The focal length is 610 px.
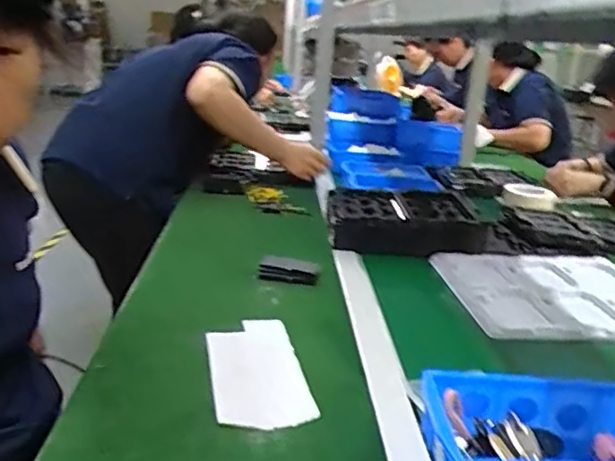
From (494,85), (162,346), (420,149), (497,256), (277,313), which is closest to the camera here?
(162,346)

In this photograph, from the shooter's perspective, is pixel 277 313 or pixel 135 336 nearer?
pixel 135 336

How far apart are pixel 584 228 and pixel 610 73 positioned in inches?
21.85

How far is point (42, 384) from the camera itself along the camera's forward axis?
73.0 centimetres

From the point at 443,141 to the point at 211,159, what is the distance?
0.750 m

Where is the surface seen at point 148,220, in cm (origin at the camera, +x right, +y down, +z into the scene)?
(-37.1, -2.4, 142.5)

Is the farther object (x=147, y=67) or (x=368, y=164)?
(x=368, y=164)

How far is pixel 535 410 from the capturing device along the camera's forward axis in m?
0.586

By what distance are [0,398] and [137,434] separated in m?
0.212

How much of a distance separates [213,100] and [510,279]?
2.354 feet

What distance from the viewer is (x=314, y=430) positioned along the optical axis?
58.5 cm

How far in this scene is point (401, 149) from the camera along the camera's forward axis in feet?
6.314

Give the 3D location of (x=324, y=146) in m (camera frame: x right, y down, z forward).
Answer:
(0.057, -0.289, 2.103)

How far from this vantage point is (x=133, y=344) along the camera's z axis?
0.690 meters

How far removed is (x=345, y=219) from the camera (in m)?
1.128

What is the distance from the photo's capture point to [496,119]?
8.751 ft

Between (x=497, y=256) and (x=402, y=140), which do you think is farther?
(x=402, y=140)

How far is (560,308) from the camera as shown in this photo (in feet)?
3.112

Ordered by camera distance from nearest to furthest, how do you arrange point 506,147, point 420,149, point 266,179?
point 266,179 → point 420,149 → point 506,147

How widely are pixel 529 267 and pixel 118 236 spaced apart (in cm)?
93.9

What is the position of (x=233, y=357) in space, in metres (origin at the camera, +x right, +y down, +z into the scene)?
(-0.089, 0.152, 0.732)

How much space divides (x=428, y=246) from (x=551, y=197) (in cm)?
54.6

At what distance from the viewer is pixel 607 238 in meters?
1.237
